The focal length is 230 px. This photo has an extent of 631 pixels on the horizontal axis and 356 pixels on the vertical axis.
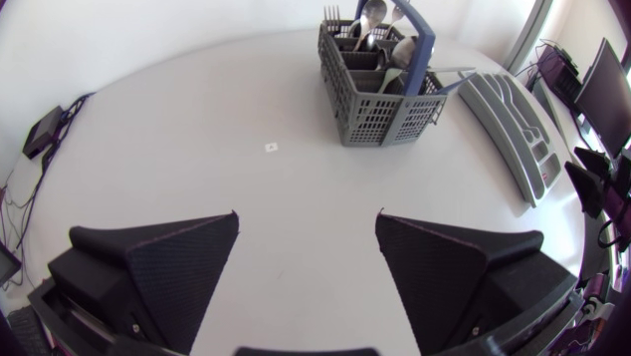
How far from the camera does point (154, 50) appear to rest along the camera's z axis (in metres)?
0.421

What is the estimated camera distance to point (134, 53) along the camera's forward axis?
394mm

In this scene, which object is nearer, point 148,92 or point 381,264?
point 381,264

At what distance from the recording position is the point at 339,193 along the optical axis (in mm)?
318

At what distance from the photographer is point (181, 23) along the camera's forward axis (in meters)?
0.395

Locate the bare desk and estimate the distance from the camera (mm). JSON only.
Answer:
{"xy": [196, 128], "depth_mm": 358}

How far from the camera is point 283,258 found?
0.273 m

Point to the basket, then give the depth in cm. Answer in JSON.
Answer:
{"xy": [380, 98], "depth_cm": 25.8}

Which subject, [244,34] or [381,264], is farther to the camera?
[244,34]

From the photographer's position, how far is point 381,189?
32.5 cm

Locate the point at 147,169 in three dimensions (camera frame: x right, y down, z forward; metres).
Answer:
(-0.290, -0.010, 0.314)

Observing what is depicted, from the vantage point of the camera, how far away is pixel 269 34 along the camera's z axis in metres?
0.515

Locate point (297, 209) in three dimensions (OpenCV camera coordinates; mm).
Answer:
(-25, 43, 305)

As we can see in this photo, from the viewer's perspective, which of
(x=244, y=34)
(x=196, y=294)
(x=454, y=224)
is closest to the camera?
(x=196, y=294)

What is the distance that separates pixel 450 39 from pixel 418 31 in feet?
2.244

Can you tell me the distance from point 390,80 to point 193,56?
494mm

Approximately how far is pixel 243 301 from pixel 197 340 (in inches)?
3.66

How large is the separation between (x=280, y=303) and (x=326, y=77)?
374 mm

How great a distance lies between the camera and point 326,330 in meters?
0.233
